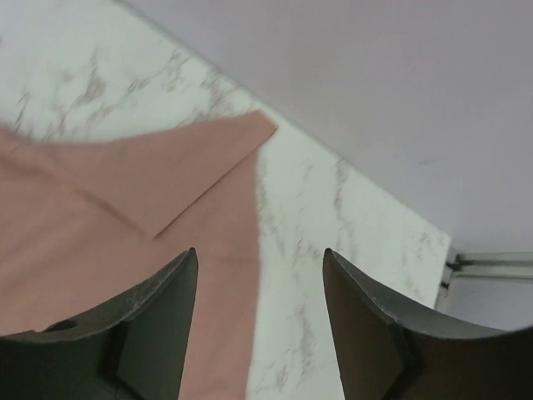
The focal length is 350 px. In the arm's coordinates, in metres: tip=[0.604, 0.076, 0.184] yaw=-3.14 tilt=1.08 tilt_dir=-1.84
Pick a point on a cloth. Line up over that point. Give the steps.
Cloth: at (84, 219)
Going straight down, the gripper lands at: (173, 262)
Gap right in the picture ~ -0.071 m
Gap up in the picture ~ 0.033 m
Picture right, in the arm's axes = (cos(yaw), sin(yaw)) = (cos(-3.14), sin(-3.14)) = (-1.000, -0.002)
Picture up, in the arm's axes = (-sin(yaw), cos(yaw)) = (0.002, -1.000)
Move = gap right * picture right + gap up * picture up = -0.071 * (-1.000, -0.002) + 0.033 * (0.002, -1.000) = (0.071, -0.033) m
New position = tip + move = (0.604, 0.076) + (0.071, -0.033) = (0.675, 0.043) m
Length of the move = sqrt(0.071**2 + (-0.033)**2) = 0.078 m
Already lined up (within 0.02 m)? 0.078 >= 0.02, so no
